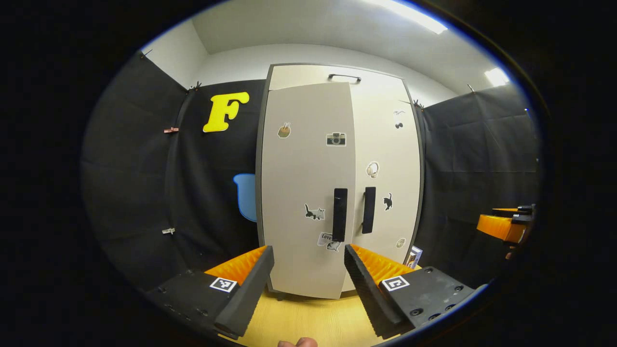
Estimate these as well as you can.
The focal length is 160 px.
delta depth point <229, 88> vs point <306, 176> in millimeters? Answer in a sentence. From the viewpoint, point <229, 88> is farther than point <306, 176> by approximately 474 millimetres.
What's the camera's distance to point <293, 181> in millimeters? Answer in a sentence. Looking through the camera, point <293, 181> is about 395 millimetres away.
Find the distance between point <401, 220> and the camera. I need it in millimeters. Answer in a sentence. Point <401, 220> lies at roughly 410 millimetres from the camera.
